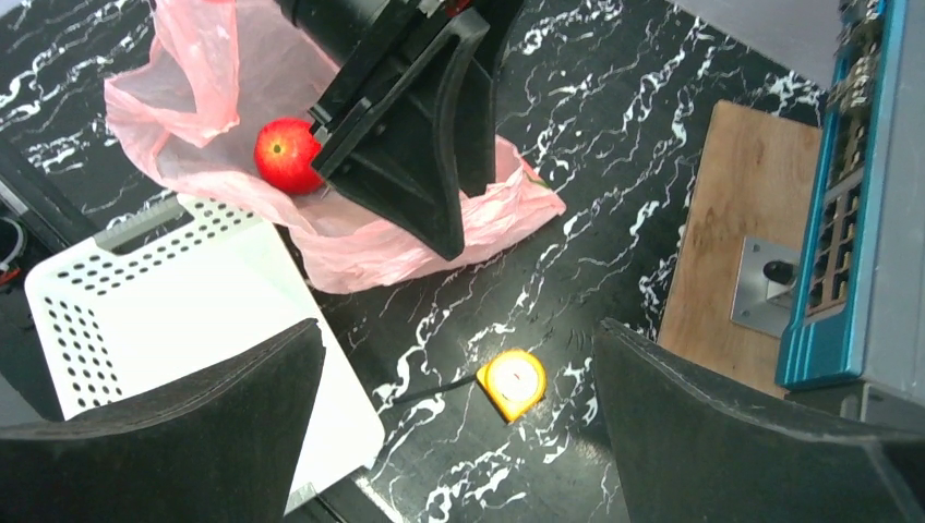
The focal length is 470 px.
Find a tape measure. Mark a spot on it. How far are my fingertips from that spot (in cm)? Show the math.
Where the fingertips would meet: pixel (438, 322), depth ~ 14.9 cm
Tape measure: pixel (513, 382), depth ~ 44.2 cm
Forward = object depth - fingertip depth = 44.2 - 14.9 = 29.3 cm
Right of the fingertips ~ 5.4 cm
Down from the fingertips ~ 9.1 cm
Total distance = sqrt(forward**2 + right**2 + down**2) = sqrt(29.3**2 + 5.4**2 + 9.1**2) = 31.2 cm
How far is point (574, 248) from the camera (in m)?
0.511
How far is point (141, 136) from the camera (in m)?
0.415
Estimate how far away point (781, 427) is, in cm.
6.6
